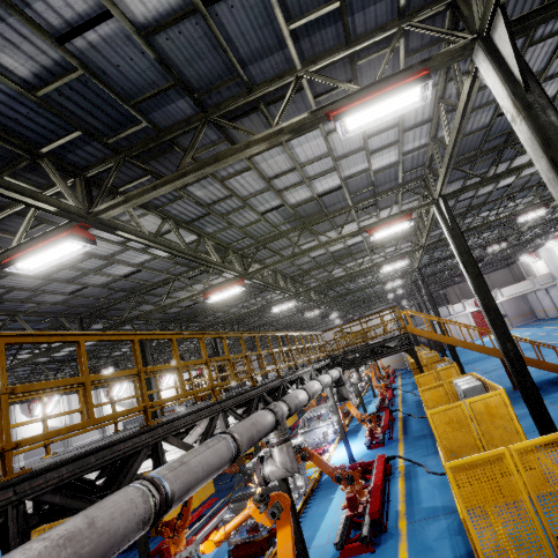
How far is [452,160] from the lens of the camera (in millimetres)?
9253

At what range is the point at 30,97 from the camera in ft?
17.9

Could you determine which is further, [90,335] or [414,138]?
[414,138]

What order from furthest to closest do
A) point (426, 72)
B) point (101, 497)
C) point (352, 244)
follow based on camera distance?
point (352, 244)
point (101, 497)
point (426, 72)

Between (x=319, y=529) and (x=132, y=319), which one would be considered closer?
(x=319, y=529)

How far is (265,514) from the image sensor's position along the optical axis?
21.4 feet

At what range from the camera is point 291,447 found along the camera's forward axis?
8.41 m

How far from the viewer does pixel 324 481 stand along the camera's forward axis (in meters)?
15.0

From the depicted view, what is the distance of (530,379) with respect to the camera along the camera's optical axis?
1086cm

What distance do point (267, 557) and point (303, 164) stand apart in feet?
32.6

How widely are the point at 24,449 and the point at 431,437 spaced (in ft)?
45.6

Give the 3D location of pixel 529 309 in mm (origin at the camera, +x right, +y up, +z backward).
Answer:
(35217, -4008, -50282)

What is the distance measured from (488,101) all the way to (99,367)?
2525 centimetres

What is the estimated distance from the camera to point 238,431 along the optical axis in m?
6.57

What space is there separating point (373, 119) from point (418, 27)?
1.72m

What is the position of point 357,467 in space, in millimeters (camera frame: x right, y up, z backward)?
(2295, -5301, -11001)

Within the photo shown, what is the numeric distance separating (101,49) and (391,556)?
10.9 m

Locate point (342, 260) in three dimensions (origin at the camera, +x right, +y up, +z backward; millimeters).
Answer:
(3713, 1158, -20986)

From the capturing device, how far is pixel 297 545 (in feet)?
28.4

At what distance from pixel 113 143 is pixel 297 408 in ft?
24.3

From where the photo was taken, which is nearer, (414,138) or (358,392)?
(414,138)

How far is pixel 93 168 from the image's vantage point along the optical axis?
7.34 metres

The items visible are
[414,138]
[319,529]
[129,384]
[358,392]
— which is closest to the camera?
[414,138]
